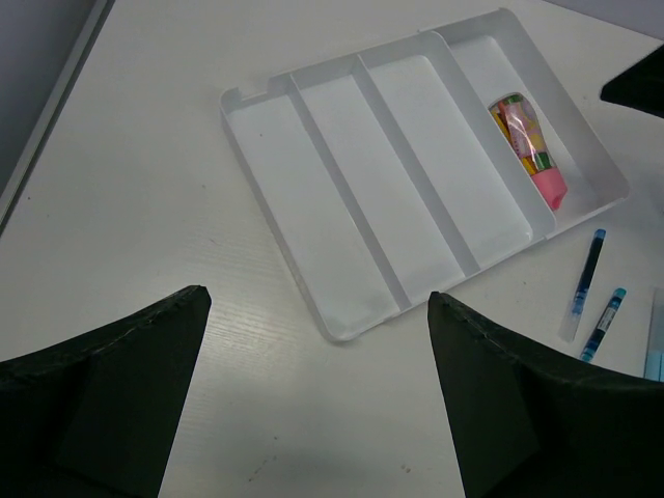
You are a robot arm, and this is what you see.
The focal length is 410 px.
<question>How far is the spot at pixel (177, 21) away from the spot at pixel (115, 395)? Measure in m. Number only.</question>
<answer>0.469</answer>
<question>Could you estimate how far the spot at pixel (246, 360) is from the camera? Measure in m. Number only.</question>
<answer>0.359</answer>
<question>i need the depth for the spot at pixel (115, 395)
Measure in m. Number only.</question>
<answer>0.089</answer>
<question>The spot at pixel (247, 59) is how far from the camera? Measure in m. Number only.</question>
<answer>0.443</answer>
